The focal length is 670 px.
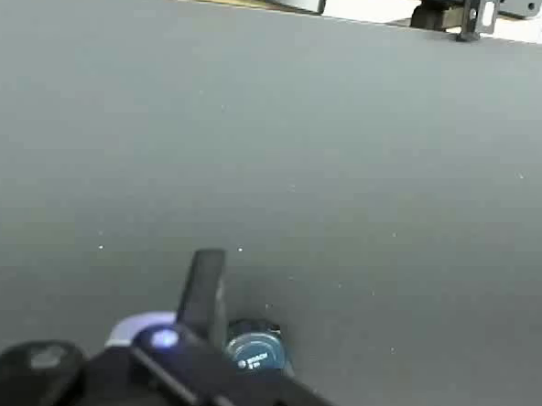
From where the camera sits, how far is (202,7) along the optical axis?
0.555 meters

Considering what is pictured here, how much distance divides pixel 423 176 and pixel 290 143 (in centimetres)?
13.1

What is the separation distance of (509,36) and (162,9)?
1.158 feet

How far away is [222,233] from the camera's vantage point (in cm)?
59.9

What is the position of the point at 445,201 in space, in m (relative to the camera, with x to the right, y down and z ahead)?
(0.165, -0.001, 0.632)

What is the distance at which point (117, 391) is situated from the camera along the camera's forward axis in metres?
0.111

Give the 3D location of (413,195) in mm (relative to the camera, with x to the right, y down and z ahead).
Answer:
(133, -7, 625)

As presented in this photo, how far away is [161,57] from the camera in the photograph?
1.831 feet

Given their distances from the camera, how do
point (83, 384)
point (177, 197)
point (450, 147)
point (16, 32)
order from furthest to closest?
point (450, 147)
point (177, 197)
point (16, 32)
point (83, 384)

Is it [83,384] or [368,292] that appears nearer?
[83,384]

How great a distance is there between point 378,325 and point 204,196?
0.696 feet

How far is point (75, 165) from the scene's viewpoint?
22.20 inches

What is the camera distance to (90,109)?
55.7 cm

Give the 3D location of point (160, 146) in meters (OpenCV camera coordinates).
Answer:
(-0.094, -0.048, 0.573)

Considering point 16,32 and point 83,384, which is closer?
point 83,384

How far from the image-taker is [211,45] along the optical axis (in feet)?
1.849

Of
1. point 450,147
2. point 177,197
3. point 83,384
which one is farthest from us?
point 450,147

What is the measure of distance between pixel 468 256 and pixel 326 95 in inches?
8.40

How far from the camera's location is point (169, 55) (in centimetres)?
55.9

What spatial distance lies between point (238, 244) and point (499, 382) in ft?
1.034

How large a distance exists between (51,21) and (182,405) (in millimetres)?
497

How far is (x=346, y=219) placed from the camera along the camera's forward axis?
0.617 metres

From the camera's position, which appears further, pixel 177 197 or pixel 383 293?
pixel 383 293
